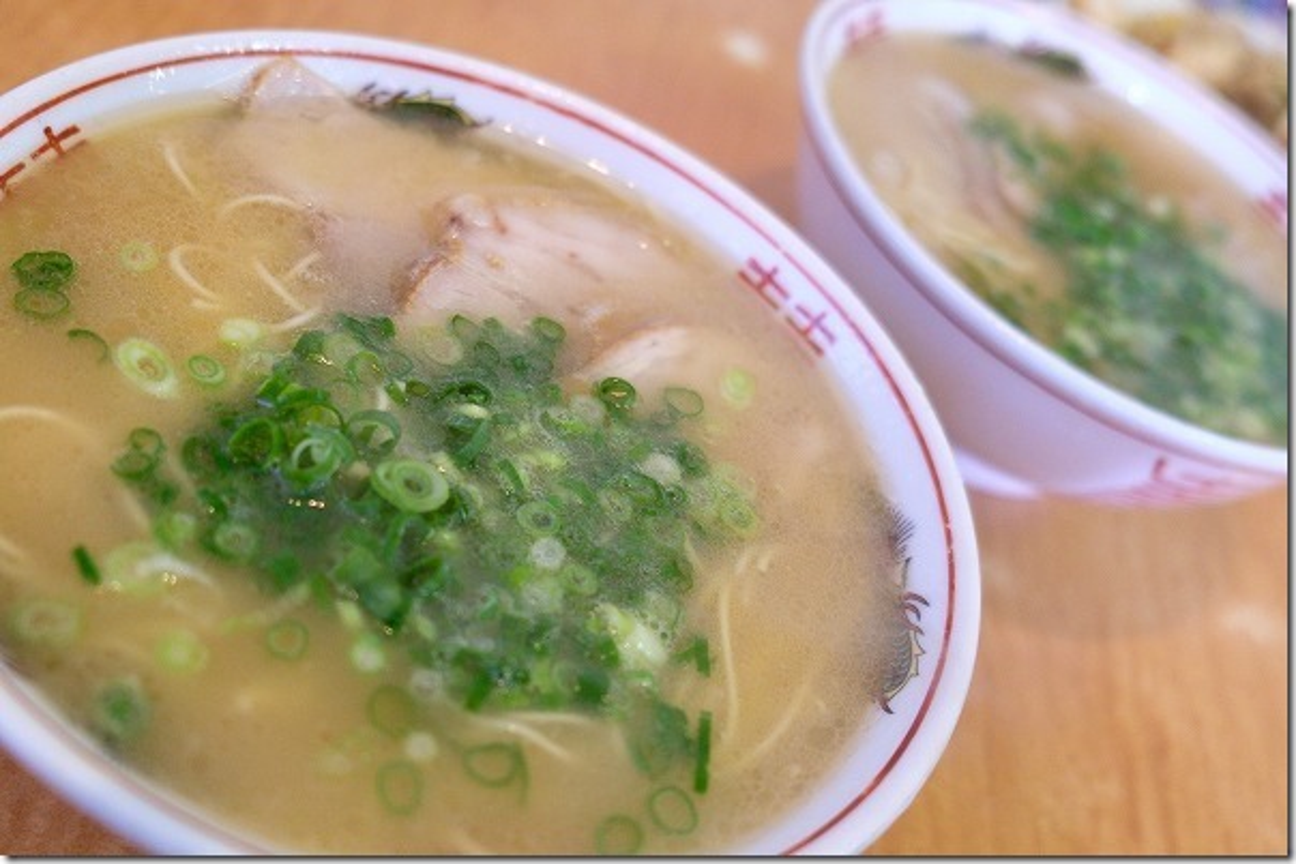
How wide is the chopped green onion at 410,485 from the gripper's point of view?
0.8 centimetres
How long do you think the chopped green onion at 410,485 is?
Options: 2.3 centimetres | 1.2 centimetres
1.2 centimetres
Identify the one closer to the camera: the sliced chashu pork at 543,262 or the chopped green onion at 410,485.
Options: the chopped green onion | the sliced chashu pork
the chopped green onion
